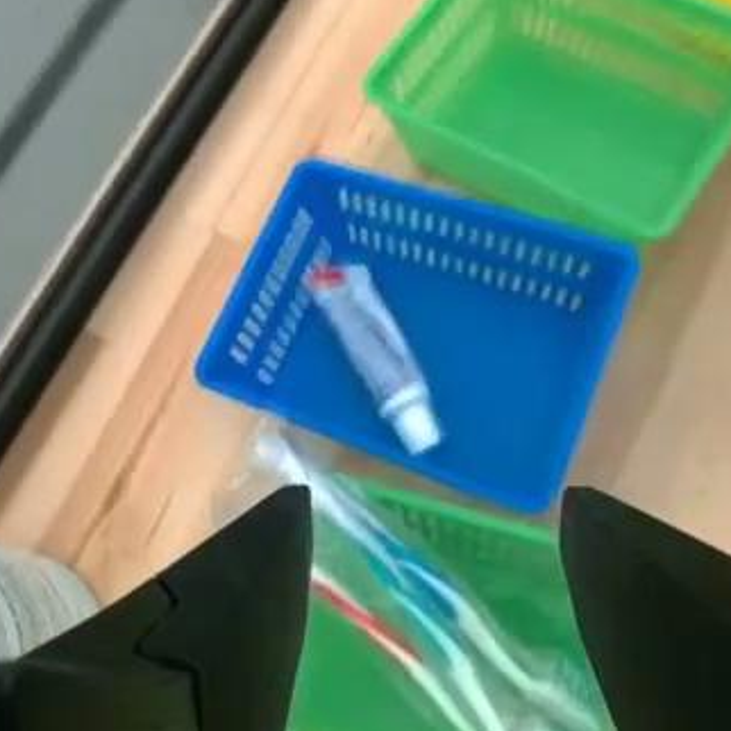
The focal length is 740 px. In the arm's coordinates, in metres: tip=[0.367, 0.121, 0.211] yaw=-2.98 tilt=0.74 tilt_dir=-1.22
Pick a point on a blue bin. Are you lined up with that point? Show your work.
Blue bin: at (527, 377)
Where the gripper would land, going straight down: (484, 623)
Error right in the image: about 0.024 m
Error up in the image: about 0.109 m
Image right, in the arm's axes = (cos(yaw), sin(yaw)) = (cos(-2.98), sin(-2.98)) = (-0.987, -0.161)
Image up, in the arm's axes = (-sin(yaw), cos(yaw)) = (0.161, -0.987)
Move = error right * image right + error up * image up = 0.024 * (-0.987, -0.161) + 0.109 * (0.161, -0.987) = (-0.006, -0.111) m
Goal = tip + move = (0.367, 0.121) + (-0.006, -0.111) = (0.361, 0.010) m
Distance to move = sqrt((-0.006)^2 + (-0.111)^2) = 0.111 m
Lined up (within 0.02 m)? 0.111 >= 0.02, so no
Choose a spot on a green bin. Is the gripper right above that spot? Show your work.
Green bin: at (437, 686)
Where the gripper would land, going straight down: (484, 623)
Error right in the image: about -0.019 m
Error up in the image: about -0.022 m
Image right, in the arm's axes = (cos(yaw), sin(yaw)) = (cos(-2.98), sin(-2.98)) = (-0.987, -0.161)
Image up, in the arm's axes = (-sin(yaw), cos(yaw)) = (0.161, -0.987)
Move = error right * image right + error up * image up = -0.019 * (-0.987, -0.161) + (-0.022) * (0.161, -0.987) = (0.015, 0.025) m
Goal = tip + move = (0.367, 0.121) + (0.015, 0.025) = (0.382, 0.146) m
Distance to move = sqrt(0.015^2 + 0.025^2) = 0.029 m
Lined up (within 0.02 m)? 0.029 >= 0.02, so no
